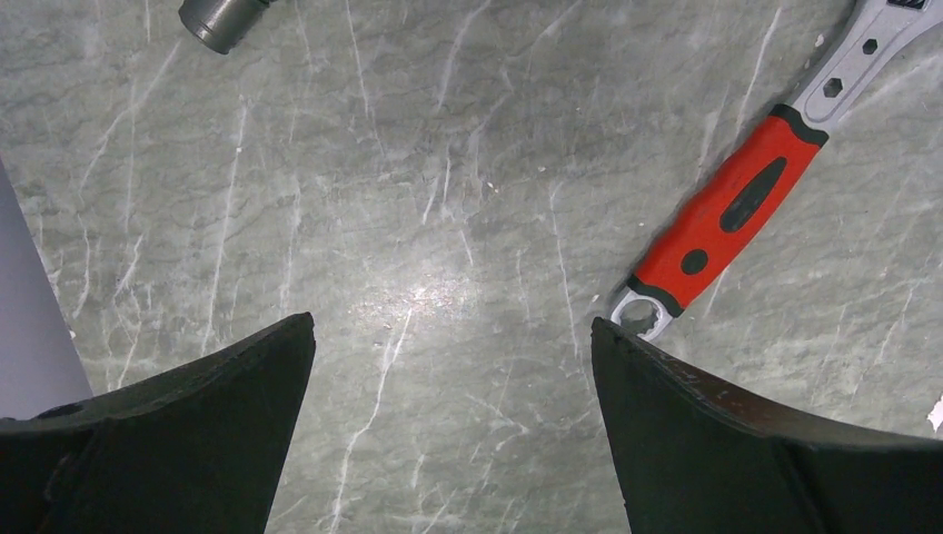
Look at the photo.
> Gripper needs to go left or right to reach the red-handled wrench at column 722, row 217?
right
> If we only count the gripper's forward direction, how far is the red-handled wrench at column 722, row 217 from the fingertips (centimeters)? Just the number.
8.5
